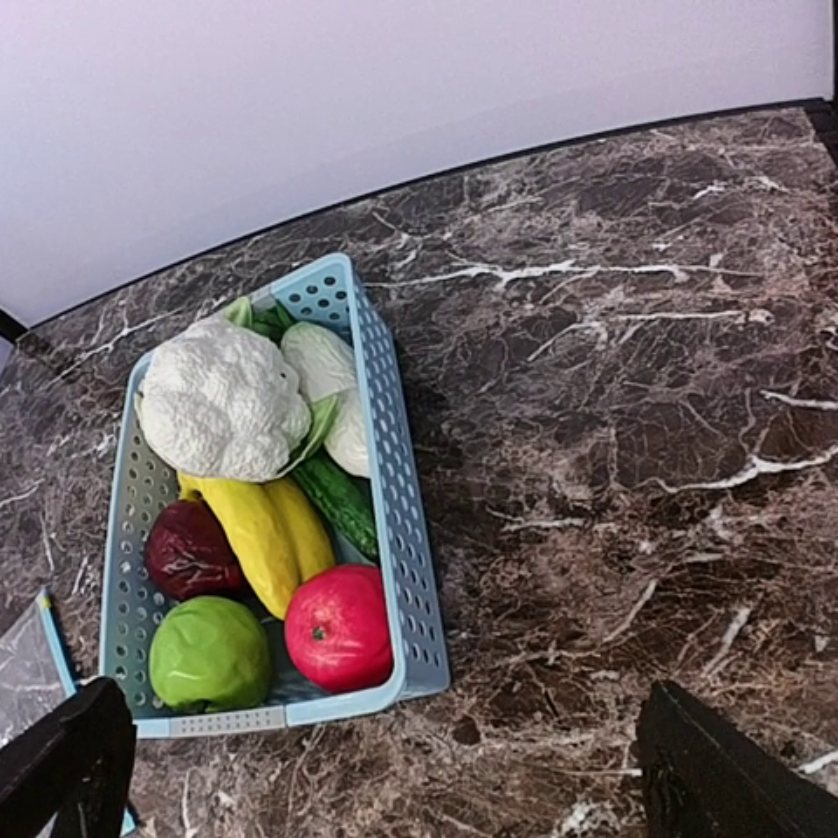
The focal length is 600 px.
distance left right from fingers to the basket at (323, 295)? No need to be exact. left: 5 cm
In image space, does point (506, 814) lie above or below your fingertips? below
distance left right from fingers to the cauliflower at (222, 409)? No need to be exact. left: 9 cm
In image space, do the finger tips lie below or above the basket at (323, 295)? below
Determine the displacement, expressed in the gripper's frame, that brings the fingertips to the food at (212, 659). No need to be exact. left: 10 cm, down: 17 cm, forward: 16 cm
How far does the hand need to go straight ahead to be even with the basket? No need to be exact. 36 cm
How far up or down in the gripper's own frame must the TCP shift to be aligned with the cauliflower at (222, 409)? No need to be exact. down: 5 cm
